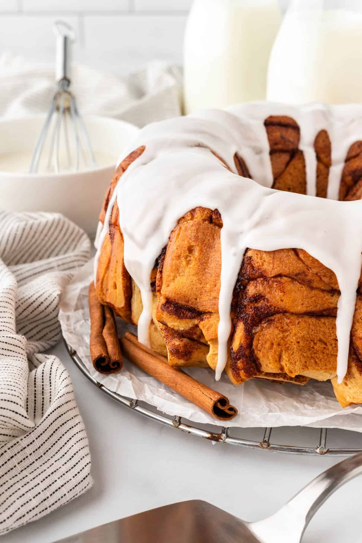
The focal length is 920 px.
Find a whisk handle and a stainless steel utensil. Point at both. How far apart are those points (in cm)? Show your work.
Whisk handle: at (63, 50), depth: about 75.9 cm
Stainless steel utensil: at (63, 115), depth: about 79.4 cm
Offset in the image plane: about 4.8 cm
Depth offset = 79.4 - 75.9 = 3.5 cm
Straight-line distance = sqrt(offset in the image plane^2 + depth offset^2) = sqrt(4.8^2 + 3.5^2) = 5.9 cm
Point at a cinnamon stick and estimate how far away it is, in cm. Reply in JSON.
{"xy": [177, 379], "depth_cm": 56.9}
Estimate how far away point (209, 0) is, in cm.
84.7
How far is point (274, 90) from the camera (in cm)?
80.4
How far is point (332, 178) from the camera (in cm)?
67.5
